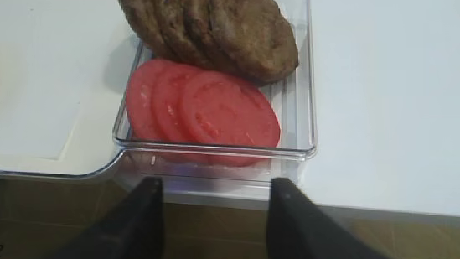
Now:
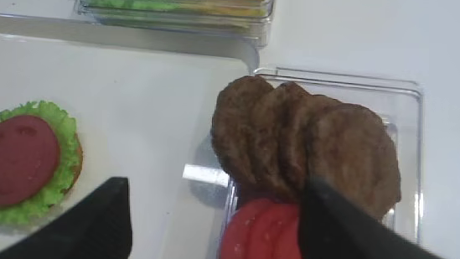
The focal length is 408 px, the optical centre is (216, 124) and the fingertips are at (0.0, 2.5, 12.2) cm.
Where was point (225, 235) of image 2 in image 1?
[131, 81]
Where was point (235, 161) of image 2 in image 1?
[141, 13]
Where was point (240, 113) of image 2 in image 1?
out of view
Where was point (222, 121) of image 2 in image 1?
out of view
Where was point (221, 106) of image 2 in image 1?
out of view
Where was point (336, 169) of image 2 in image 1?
[236, 23]
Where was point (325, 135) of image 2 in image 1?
out of view
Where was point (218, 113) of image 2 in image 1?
out of view
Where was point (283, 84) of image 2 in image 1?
out of view
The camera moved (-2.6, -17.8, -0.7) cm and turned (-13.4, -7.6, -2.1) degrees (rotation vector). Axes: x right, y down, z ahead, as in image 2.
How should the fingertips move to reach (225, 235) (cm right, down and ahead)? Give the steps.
Same point in image 1: (131, 81)
Lens distortion: small
With the camera's turn undone = (131, 81) rotated by (13.4, 7.6, 2.1) degrees = (187, -20)
Shift in y = -20 - 235 = -255 px
Pixels from centre = -20 - 124 = -144 px
Depth = (focal length * move down - pixels from centre * move ahead) / shift = (408 * (-17.8) - (-144) * (-0.7)) / (-255) = (-7262.4 - 100.8) / (-255) = -7363.2 / (-255) = 28.9 cm
Right of the camera = (x - centre x) * depth / focal length = (225 - 216) * 28.9 / 408 = 0.6 cm
Down from the camera = (y - centre y) * depth / focal length = (235 - 124) * 28.9 / 408 = 7.9 cm
Offset = (right, down, depth) - fingertips = (0.6, 7.9, 28.9) - (0.0, 2.5, 12.2) = (0.6, 5.4, 16.7) cm
Between the fingers? no
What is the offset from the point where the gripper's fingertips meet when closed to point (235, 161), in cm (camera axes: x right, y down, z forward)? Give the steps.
Same point in image 1: (141, 13)
Lens distortion: small
With the camera's turn undone = (141, 13) rotated by (13.4, 7.6, 2.1) degrees = (198, -98)
Shift in y = -98 - 161 = -259 px
Pixels from centre = -98 - 124 = -222 px
Depth = (focal length * move down - pixels from centre * move ahead) / shift = (408 * (-17.8) - (-222) * (-0.7)) / (-259) = (-7262.4 - 155.4) / (-259) = -7417.8 / (-259) = 28.6 cm
Right of the camera = (x - centre x) * depth / focal length = (235 - 216) * 28.6 / 408 = 1.3 cm
Down from the camera = (y - centre y) * depth / focal length = (161 - 124) * 28.6 / 408 = 2.6 cm
Offset = (right, down, depth) - fingertips = (1.3, 2.6, 28.6) - (0.0, 2.5, 12.2) = (1.3, 0.1, 16.4) cm
Between the fingers? no
